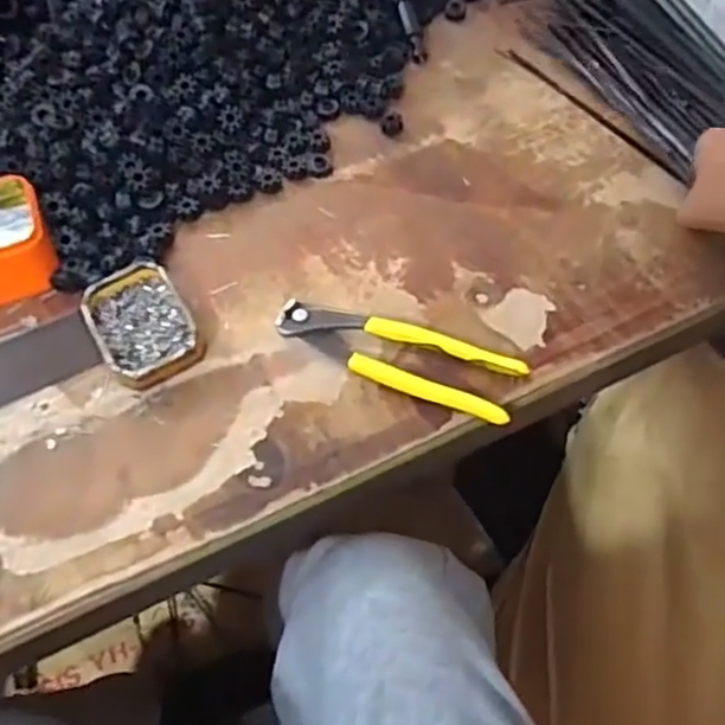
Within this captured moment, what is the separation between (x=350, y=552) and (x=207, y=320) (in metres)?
0.186

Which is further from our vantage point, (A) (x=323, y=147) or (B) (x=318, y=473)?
(A) (x=323, y=147)

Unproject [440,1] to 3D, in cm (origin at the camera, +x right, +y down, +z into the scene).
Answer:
(7.1, -32.5, 68.0)

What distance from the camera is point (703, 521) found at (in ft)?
2.250

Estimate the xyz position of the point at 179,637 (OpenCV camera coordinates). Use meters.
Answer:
(-0.269, 0.408, 1.149)

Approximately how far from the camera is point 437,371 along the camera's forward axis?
49.3cm

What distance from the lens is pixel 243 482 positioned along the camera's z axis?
1.537 feet

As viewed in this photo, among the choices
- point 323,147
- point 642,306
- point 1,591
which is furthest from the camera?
point 323,147

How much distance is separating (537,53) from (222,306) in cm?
35.1

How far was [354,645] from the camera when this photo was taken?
45.0 cm

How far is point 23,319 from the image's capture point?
1.781 ft

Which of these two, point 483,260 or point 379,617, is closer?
point 379,617

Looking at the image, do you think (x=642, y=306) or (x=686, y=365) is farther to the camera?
(x=686, y=365)

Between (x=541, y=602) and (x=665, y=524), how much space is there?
0.189 metres

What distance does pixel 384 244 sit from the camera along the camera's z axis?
56.0 cm

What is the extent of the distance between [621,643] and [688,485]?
0.181 meters

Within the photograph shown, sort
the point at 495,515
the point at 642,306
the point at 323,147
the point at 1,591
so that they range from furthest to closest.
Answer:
1. the point at 495,515
2. the point at 323,147
3. the point at 642,306
4. the point at 1,591

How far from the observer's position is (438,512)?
1172 mm

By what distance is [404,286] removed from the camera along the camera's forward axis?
1.755ft

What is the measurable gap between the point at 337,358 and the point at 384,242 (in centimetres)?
10.6

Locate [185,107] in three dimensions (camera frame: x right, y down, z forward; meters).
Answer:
(-0.136, -0.198, 0.597)

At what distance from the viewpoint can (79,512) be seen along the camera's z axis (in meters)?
0.471

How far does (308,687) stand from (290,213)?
1.098 feet
